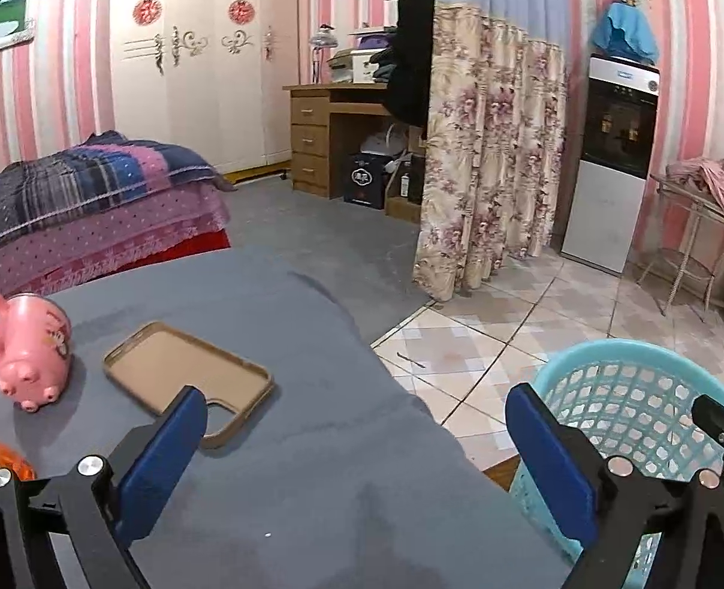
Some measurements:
<question>Tell me the distance from the camera to the plaid blanket at <55, 205>.</question>
<answer>78.5 centimeters.</answer>
<question>Estimate the camera's range to pixel <64, 382>.</question>
<answer>22.4 centimeters.</answer>
<question>Assess if the tan phone case at <187, 373> is at a larger distance from the camera than the floral curtain at <486, 163>. Yes or no?</question>
<answer>No.</answer>
